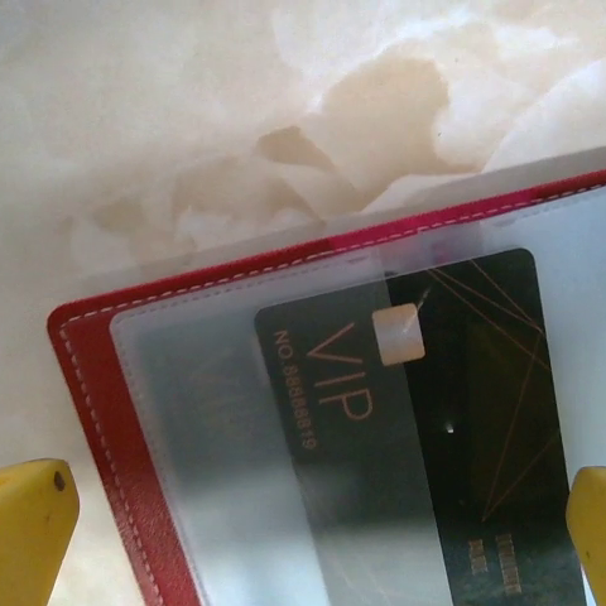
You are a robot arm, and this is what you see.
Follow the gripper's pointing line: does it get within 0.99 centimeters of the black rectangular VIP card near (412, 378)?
No
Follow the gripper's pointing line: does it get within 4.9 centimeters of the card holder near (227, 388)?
Yes
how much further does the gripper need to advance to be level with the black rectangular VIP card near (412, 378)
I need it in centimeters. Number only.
1.2
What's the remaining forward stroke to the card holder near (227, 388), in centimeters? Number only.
1.2
